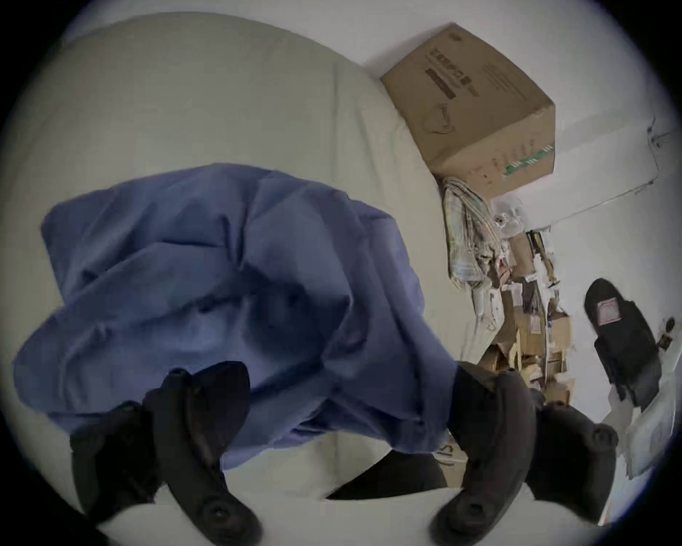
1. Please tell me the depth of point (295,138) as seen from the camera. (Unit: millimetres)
Depth: 241 mm.
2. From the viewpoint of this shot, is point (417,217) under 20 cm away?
No
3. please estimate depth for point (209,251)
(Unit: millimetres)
It's 129 mm away.
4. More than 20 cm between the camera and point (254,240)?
No
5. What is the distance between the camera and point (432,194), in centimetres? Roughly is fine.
Estimated at 50 cm.
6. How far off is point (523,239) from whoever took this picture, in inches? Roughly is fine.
That's 44 in.
